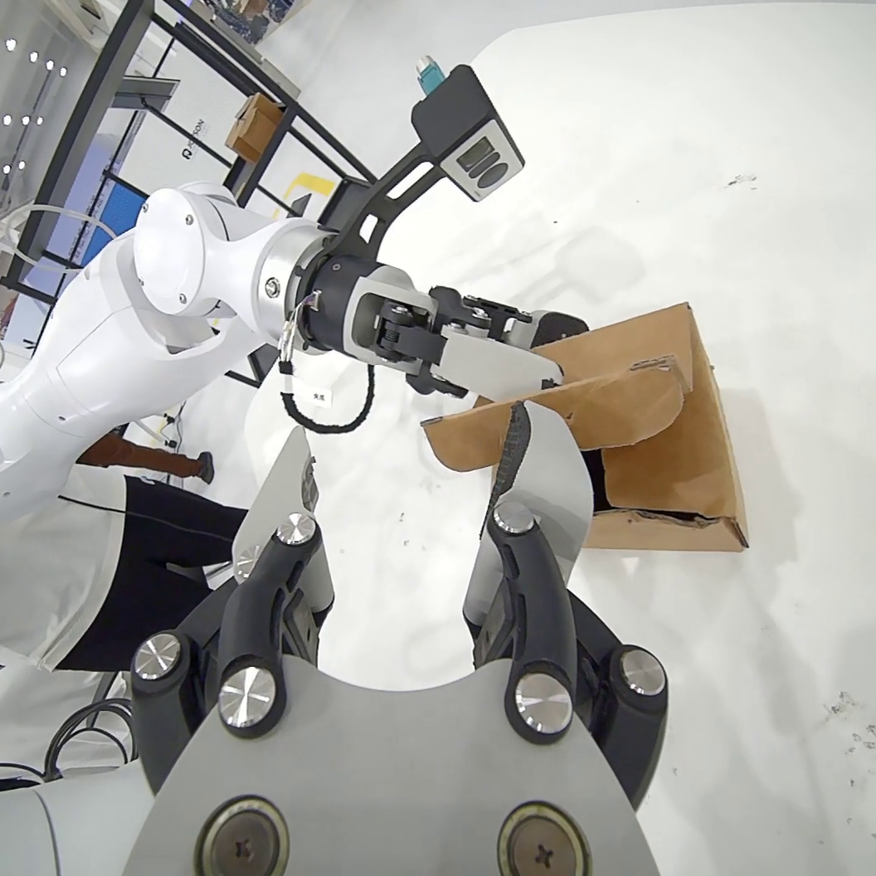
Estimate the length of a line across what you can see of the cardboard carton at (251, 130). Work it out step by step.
Actual size: about 16.8 cm
Edges: (239, 155), (268, 98)
Size in the image = sqrt((268 - 239)^2 + (155 - 98)^2) = 64 px
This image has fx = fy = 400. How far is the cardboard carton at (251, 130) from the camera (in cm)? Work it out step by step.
Depth = focal length * actual size / size in the image = 400 * 16.8 / 64 = 105.0 cm
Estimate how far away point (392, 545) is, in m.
0.32
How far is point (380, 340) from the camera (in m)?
0.20
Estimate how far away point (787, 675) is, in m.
0.14
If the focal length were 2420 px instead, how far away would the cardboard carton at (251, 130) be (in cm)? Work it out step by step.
Depth = focal length * actual size / size in the image = 2420 * 16.8 / 64 = 635.2 cm
